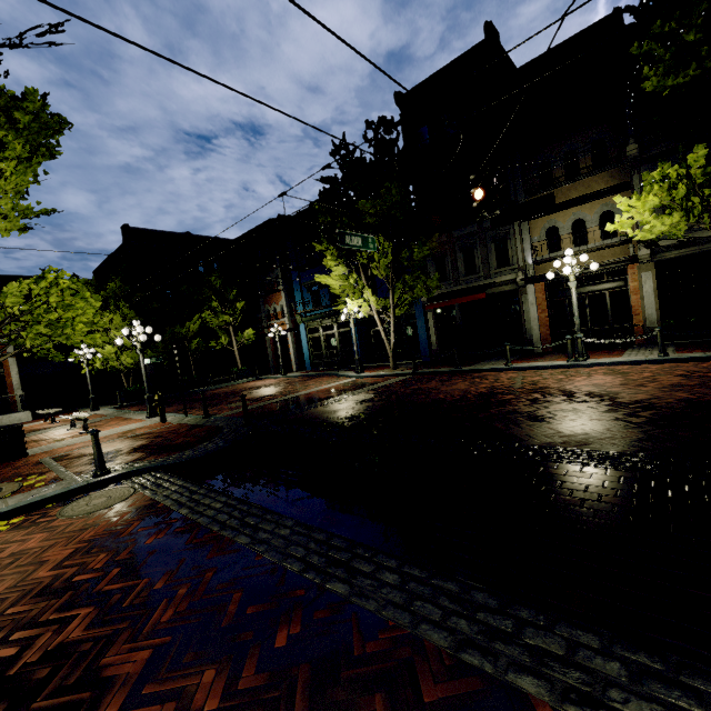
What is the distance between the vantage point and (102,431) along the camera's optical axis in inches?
464

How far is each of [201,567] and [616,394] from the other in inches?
317

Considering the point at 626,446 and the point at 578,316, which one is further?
the point at 578,316

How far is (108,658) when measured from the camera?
8.11ft

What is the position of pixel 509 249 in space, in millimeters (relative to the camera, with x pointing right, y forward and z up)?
(7223, 16688, 4980)

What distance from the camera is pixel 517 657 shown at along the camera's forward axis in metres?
2.04

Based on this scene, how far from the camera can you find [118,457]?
25.8ft

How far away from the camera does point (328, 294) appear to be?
24.6 m

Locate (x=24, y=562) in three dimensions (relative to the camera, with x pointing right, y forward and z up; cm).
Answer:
(-373, 401, -234)

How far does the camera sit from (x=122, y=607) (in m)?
3.00

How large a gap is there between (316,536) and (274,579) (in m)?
0.65

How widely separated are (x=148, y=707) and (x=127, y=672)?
0.39 metres

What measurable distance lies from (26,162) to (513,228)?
16.6 metres

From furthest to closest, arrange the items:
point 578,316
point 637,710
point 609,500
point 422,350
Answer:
point 422,350, point 578,316, point 609,500, point 637,710

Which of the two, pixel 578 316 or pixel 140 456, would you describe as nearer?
pixel 140 456

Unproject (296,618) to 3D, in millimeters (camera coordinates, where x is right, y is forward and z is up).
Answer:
(-432, 2584, -1910)

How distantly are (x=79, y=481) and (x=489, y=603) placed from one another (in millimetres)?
7092

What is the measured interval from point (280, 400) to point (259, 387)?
731 centimetres

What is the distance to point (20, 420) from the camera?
19500 millimetres

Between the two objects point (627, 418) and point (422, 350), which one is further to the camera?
point (422, 350)

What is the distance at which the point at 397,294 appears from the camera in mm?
18281

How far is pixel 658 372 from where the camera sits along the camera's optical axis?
350 inches

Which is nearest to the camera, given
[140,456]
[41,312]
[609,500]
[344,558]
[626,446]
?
[344,558]
